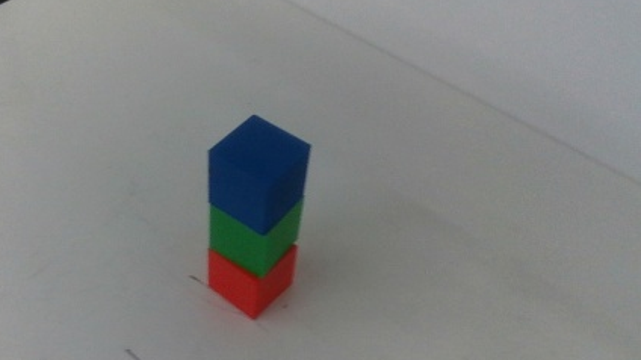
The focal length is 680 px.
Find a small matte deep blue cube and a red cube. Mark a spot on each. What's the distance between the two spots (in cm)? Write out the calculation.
Small matte deep blue cube: pixel (259, 156), depth: about 45.0 cm
Red cube: pixel (250, 291), depth: about 52.4 cm
Offset in the image plane: about 9.5 cm
Depth offset = 52.4 - 45.0 = 7.4 cm
Distance = sqrt(offset in the image plane^2 + depth offset^2) = sqrt(9.5^2 + 7.4^2) = 12.0 cm
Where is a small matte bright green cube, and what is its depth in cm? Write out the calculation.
Location: (253, 248)
Edge pixels: (210, 243), (296, 237)
Apparent size = sqrt((296 - 210)^2 + (243 - 237)^2) = 86 px
True size: about 6.5 cm
Depth = focal length * true size / apparent size = 680 * 6.5 / 86 = 51.4 cm
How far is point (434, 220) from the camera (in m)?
0.619
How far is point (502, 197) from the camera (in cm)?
64.1
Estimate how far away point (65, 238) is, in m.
0.593
